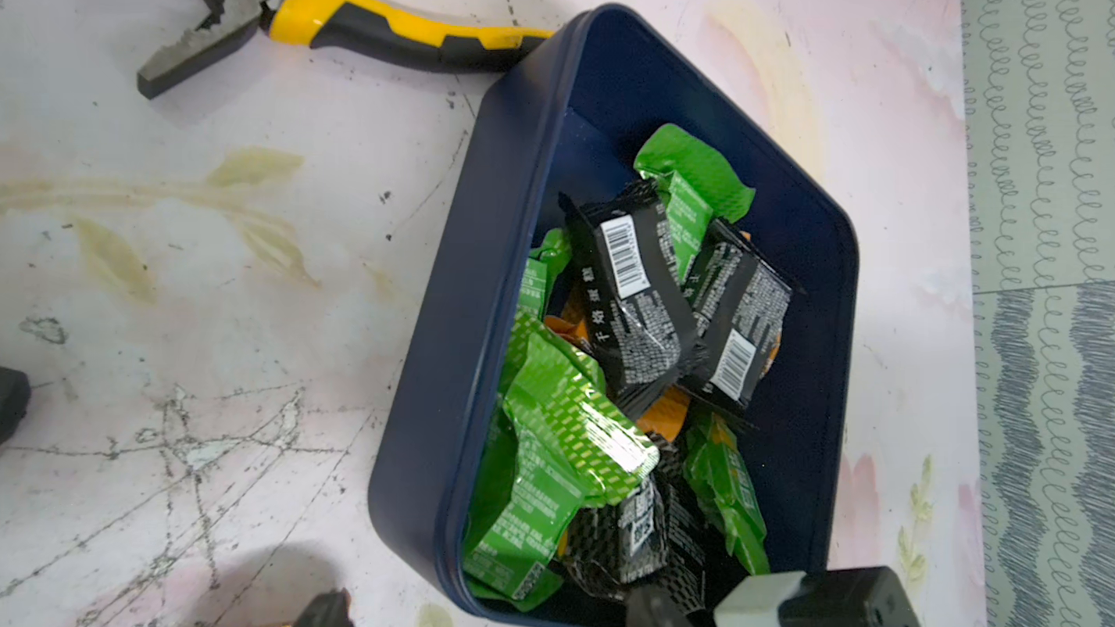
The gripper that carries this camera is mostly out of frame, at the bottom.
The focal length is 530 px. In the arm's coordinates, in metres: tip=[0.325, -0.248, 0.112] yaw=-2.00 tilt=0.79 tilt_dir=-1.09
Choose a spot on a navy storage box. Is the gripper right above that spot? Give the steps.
Navy storage box: pixel (465, 292)
Going straight down, the gripper lands at: (338, 519)
Gap right in the image ≈ 0.028 m
Gap up in the image ≈ 0.069 m
Image right, in the arm's axes = (cos(yaw), sin(yaw)) = (cos(-2.00), sin(-2.00)) = (-0.416, -0.909)
Image up, in the arm's axes = (-sin(yaw), cos(yaw)) = (0.909, -0.416)
Move = gap right × image right + gap up × image up = 0.028 × (-0.416, -0.909) + 0.069 × (0.909, -0.416) = (0.051, -0.054) m
Target = tip + move = (0.325, -0.248) + (0.051, -0.054) = (0.376, -0.302) m
Distance to move = √(0.051² + (-0.054)²) = 0.074 m
Lined up (within 0.02 m)? 0.074 ≥ 0.02, so no
